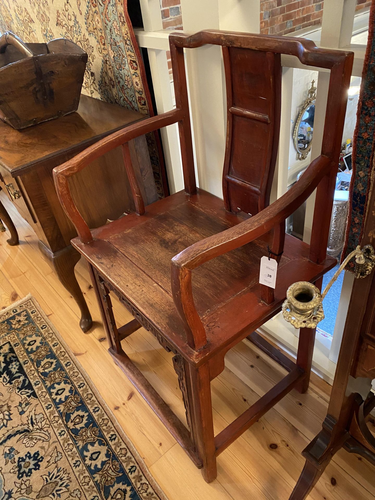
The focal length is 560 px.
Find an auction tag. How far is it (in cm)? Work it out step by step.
Position in the image: (268, 272)
Edge pixels: (267, 257), (268, 286)
Size in pixels = sqrt((268 - 267)^2 + (286 - 257)^2) = 29 px
Physical size ≈ 6.5 cm
Depth = focal length * physical size / size in pixels = 560 * 6.5 / 29 = 125.5 cm
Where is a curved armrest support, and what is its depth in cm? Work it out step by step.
Position in the image: (234, 242)
Edge pixels: (175, 305), (327, 157)
Size in pixels = sqrt((327 - 175)^2 + (305 - 157)^2) = 212 px
Physical size ≈ 45.2 cm
Depth = focal length * physical size / size in pixels = 560 * 45.2 / 212 = 119.4 cm
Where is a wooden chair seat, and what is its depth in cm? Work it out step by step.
Position in the image: (224, 272)
Edge pixels: (72, 242), (314, 280)
Size in pixels = sqrt((314 - 72)^2 + (280 - 242)^2) = 245 px
Physical size ≈ 64.4 cm
Depth = focal length * physical size / size in pixels = 560 * 64.4 / 245 = 147.2 cm
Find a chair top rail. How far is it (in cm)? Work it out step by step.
Position in the image: (265, 44)
Edge pixels: (172, 34), (350, 55)
Size in pixels = sqrt((350 - 172)^2 + (55 - 34)^2) = 179 px
Physical size ≈ 41.2 cm
Depth = focal length * physical size / size in pixels = 560 * 41.2 / 179 = 128.9 cm
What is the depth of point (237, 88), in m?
1.440
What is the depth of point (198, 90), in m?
1.664
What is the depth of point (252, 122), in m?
1.443
